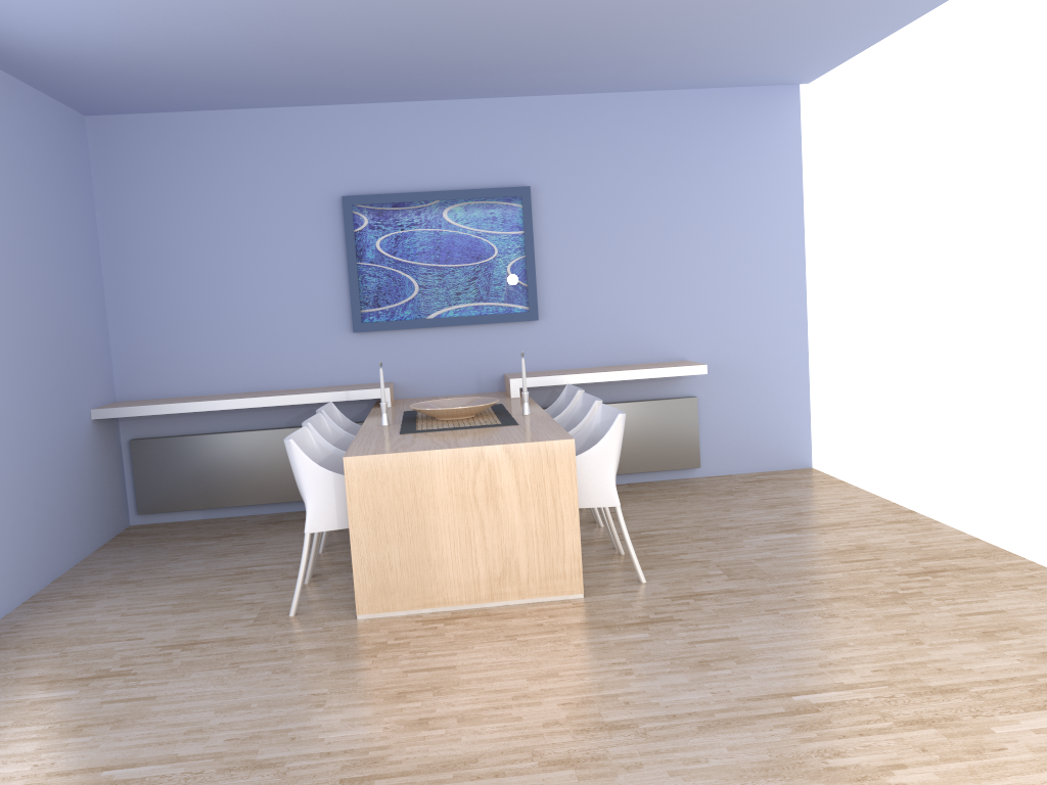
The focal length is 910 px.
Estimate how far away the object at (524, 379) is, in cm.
490.6
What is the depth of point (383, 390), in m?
4.814
